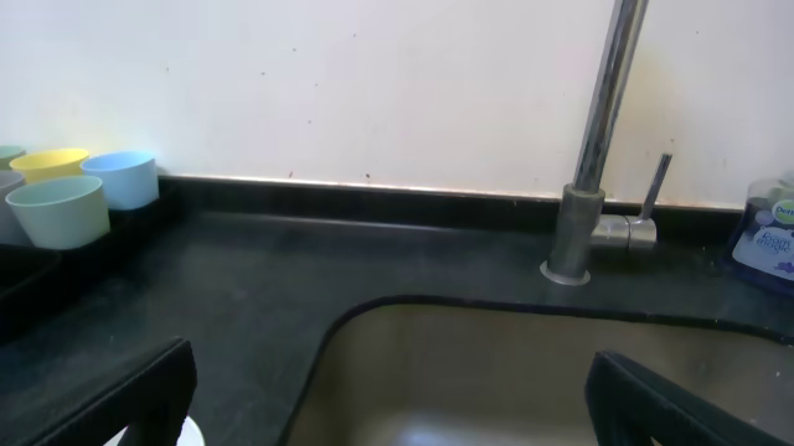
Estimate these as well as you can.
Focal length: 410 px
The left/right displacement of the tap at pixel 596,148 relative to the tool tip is 17 centimetres to the right.
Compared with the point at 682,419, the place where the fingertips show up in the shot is higher.
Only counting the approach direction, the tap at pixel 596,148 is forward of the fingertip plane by 28 centimetres.
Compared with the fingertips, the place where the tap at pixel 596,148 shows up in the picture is higher.
